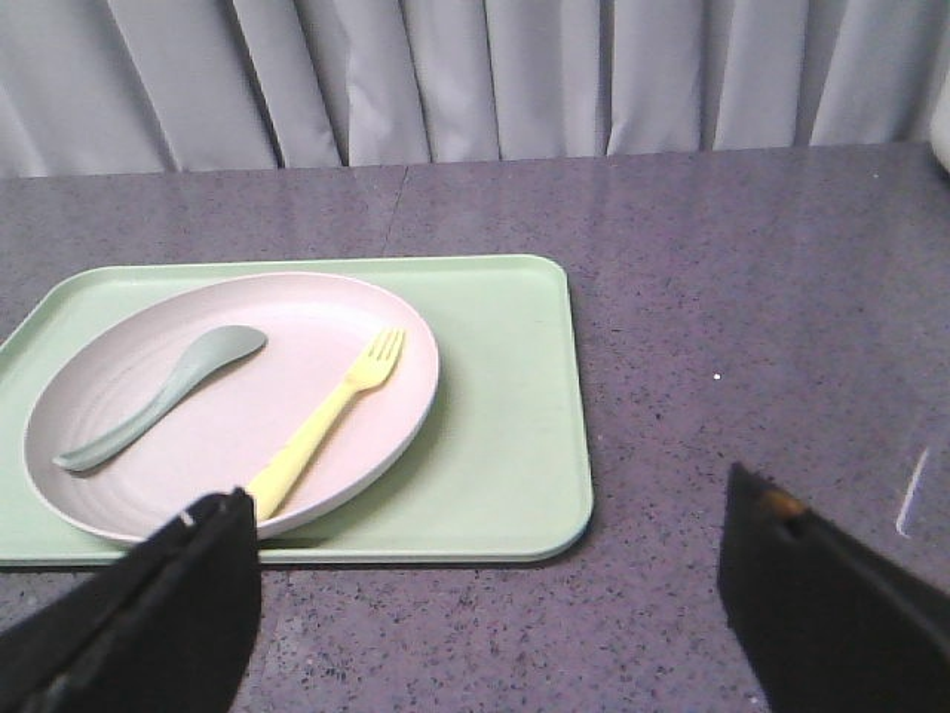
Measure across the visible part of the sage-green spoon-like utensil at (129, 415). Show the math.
Actual span ≈ 13.8 cm
Edges: (61, 467), (249, 327)
Span in pixels = √((249 - 61)² + (467 - 327)²) = 234 px
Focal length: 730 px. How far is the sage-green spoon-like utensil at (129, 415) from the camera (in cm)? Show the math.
Depth = focal length × actual span / span in pixels = 730 × 13.8 / 234 = 43.1 cm
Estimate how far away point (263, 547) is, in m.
0.35
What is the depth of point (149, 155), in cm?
74.1
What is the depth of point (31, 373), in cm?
47.3
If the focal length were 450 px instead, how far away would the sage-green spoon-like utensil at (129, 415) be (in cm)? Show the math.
Depth = focal length × actual span / span in pixels = 450 × 13.8 / 234 = 26.5 cm
